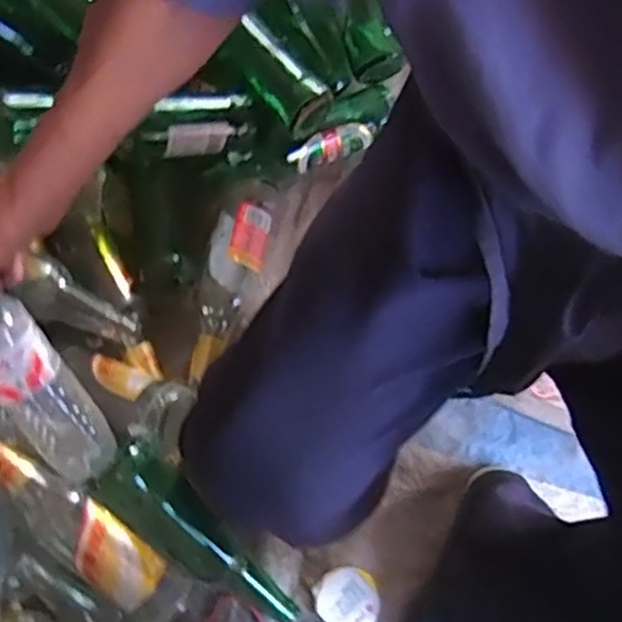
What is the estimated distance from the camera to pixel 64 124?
48.8 cm

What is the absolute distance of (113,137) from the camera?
51.1 cm

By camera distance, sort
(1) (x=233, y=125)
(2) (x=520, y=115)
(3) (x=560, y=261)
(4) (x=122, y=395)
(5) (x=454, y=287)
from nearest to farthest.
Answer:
(2) (x=520, y=115)
(5) (x=454, y=287)
(3) (x=560, y=261)
(4) (x=122, y=395)
(1) (x=233, y=125)

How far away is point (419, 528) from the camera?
2.590 ft

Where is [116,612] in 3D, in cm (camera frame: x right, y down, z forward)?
(-19.3, 29.9, 68.7)

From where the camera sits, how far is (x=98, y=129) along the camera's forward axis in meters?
0.50

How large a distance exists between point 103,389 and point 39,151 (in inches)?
11.96

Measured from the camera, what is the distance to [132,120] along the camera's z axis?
1.661 ft

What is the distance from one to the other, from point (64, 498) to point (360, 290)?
0.43 metres

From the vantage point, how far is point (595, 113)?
0.32 m

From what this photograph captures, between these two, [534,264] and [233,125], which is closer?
[534,264]

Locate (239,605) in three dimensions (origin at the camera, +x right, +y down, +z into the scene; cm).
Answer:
(-7.8, 31.9, 75.8)

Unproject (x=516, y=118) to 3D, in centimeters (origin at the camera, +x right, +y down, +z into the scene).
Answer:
(9.0, -8.4, 32.7)

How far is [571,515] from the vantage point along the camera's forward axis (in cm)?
80.5

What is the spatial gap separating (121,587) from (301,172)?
51.4 cm

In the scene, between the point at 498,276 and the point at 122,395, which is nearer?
the point at 498,276

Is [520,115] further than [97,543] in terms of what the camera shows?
No

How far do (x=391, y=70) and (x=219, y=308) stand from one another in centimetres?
35.0

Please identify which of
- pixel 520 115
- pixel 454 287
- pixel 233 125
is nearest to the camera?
pixel 520 115

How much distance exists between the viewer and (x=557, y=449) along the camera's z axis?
2.651 ft

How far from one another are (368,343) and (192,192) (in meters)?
0.55

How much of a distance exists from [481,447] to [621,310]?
41.8 centimetres

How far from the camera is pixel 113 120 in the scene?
49.4 centimetres
